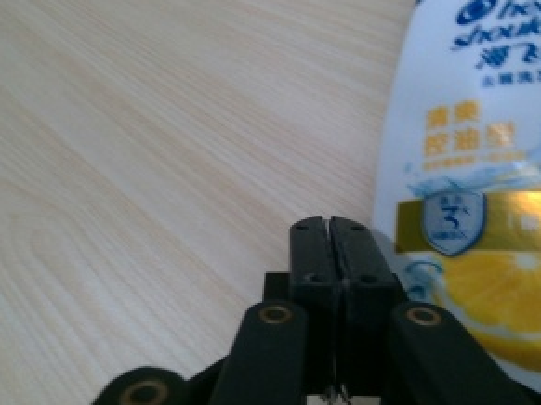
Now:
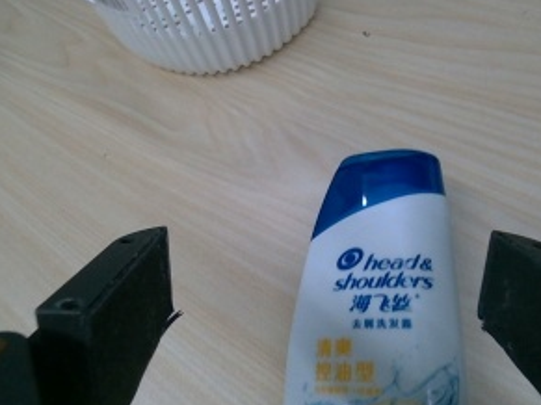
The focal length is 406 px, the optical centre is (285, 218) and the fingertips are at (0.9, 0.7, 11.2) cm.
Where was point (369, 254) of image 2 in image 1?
out of view
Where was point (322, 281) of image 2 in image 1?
[434, 42]
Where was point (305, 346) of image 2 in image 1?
[409, 121]
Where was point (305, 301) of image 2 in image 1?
[409, 70]
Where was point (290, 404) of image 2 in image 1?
[386, 191]
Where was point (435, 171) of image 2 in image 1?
out of view
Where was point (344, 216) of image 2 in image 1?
out of view
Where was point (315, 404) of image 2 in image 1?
[423, 183]
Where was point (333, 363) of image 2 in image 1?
[451, 132]
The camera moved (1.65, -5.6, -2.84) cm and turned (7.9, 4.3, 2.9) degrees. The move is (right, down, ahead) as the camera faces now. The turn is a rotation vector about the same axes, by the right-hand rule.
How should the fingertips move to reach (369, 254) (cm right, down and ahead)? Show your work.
In image 1: out of view, so can't triangulate
Depth by eye ≈ 14.1 cm
Right of the camera = (x − centre x) × depth ÷ focal length = (369 − 285) × 14.1 ÷ 406 = 2.9 cm
Down from the camera = (y − centre y) × depth ÷ focal length = (254 − 218) × 14.1 ÷ 406 = 1.3 cm
From the fingertips = (right, down, depth) − fingertips = (2.9, 1.3, 14.1) − (0.9, 0.7, 11.2) = (2.0, 0.6, 2.9) cm
Between the fingers? no
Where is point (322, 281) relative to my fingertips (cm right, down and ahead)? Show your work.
In image 1: (434, 42)
Lens distortion: small
With the camera's turn undone = (434, 42) rotated by (-7.9, -4.3, -2.9) degrees = (387, 102)
Disparity in y = 102 − 281 = -179 px
Pixels from centre = 102 − 218 = -116 px
Depth = (focal length × move down − pixels from centre × move ahead) ÷ disparity = (406 × (-5.6) − (-116) × (-2.84)) ÷ (-179) = (-2273.6 − 329.44) ÷ (-179) = -2603.04 ÷ (-179) = 14.5 cm
Right of the camera = (x − centre x) × depth ÷ focal length = (322 − 285) × 14.5 ÷ 406 = 1.3 cm
Down from the camera = (y − centre y) × depth ÷ focal length = (281 − 218) × 14.5 ÷ 406 = 2.2 cm
From the fingertips = (right, down, depth) − fingertips = (1.3, 2.2, 14.5) − (0.9, 0.7, 11.2) = (0.4, 1.5, 3.3) cm
Between the fingers? no
